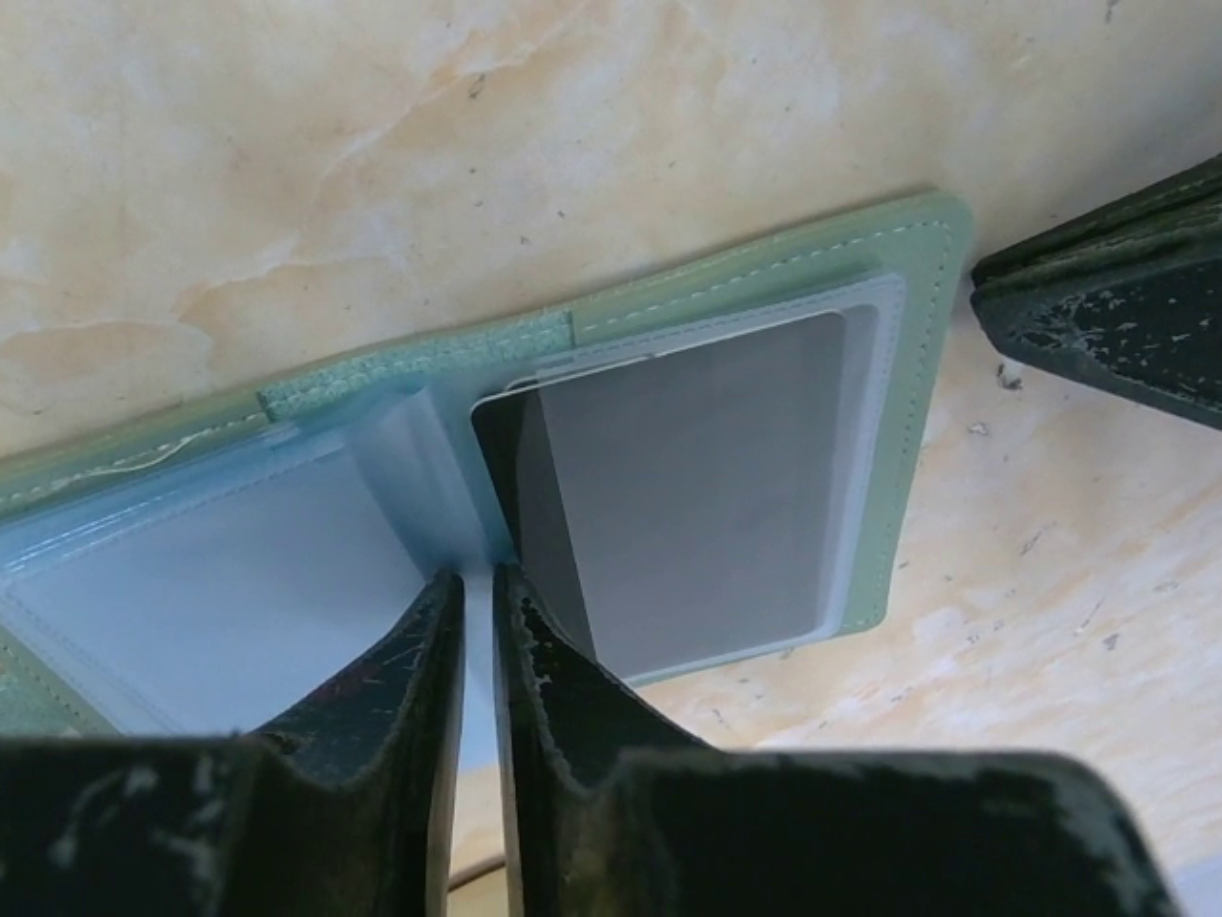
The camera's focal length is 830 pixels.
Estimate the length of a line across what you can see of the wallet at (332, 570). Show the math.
Real size ≈ 16.0 cm
Opposite edges: (5, 664), (927, 400)
Size in the image = √((927 − 5)² + (664 − 400)²) = 959 px
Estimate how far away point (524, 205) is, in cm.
10.5
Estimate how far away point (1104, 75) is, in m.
0.11
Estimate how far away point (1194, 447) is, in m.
0.18
